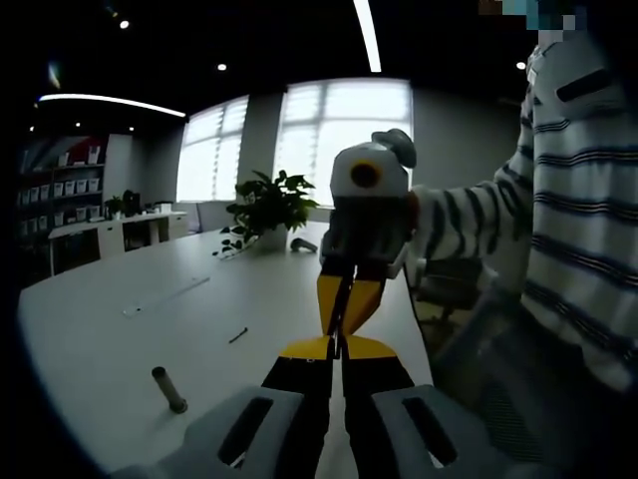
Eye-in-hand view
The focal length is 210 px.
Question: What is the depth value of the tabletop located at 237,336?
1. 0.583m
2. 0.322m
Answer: 2

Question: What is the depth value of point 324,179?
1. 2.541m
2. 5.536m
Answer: 1

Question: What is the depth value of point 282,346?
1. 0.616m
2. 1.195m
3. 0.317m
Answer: 3

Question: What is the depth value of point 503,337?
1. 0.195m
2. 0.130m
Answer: 1

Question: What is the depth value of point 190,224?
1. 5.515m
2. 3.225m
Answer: 2

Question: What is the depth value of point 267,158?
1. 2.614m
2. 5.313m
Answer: 1

